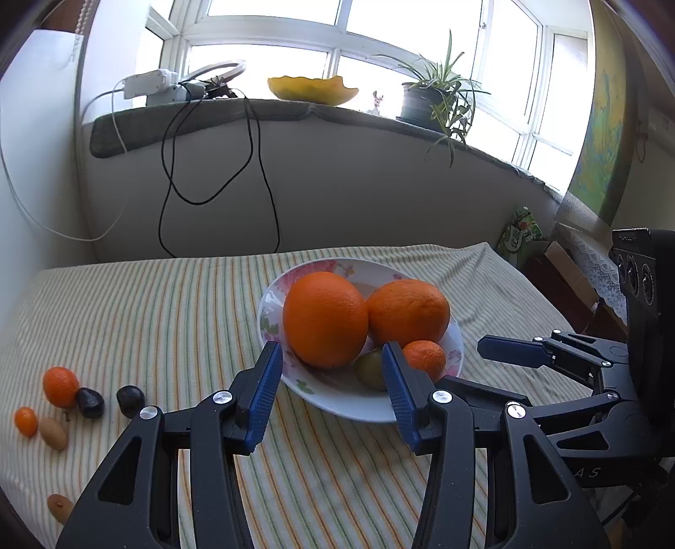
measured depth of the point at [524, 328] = 280 mm
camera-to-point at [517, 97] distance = 1149 mm
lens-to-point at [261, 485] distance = 116 mm
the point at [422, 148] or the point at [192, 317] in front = The point at [192, 317]
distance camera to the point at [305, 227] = 525 mm
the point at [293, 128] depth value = 393 mm
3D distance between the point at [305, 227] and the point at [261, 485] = 471 mm
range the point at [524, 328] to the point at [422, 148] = 415 mm
